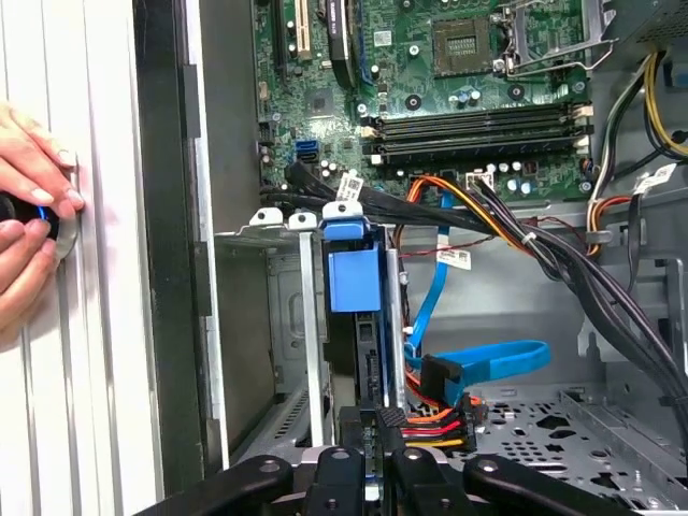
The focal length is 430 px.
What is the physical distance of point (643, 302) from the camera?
30.7cm

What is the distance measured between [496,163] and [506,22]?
105 millimetres

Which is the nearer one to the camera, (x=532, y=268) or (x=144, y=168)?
(x=144, y=168)

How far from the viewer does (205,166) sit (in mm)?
181

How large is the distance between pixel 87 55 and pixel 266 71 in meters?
0.17

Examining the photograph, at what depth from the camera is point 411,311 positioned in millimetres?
339

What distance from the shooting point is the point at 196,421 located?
0.18 m

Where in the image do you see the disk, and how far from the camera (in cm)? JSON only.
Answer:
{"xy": [368, 360], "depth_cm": 19.0}

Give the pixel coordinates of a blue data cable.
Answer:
[484,360]

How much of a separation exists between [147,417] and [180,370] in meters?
0.23

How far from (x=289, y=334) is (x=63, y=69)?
1.019ft

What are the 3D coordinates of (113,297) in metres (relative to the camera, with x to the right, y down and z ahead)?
(-0.200, 0.030, 0.371)

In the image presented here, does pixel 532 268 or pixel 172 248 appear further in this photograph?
pixel 532 268

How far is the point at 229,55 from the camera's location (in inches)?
10.88

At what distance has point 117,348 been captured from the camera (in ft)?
1.22

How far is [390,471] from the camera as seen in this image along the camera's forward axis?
113mm

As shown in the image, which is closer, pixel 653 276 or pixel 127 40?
pixel 653 276

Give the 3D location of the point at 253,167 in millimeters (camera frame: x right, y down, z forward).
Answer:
(-64, -69, 308)

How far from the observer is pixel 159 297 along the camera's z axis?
0.584ft

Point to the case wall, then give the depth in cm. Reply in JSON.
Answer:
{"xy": [167, 238], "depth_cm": 17.8}
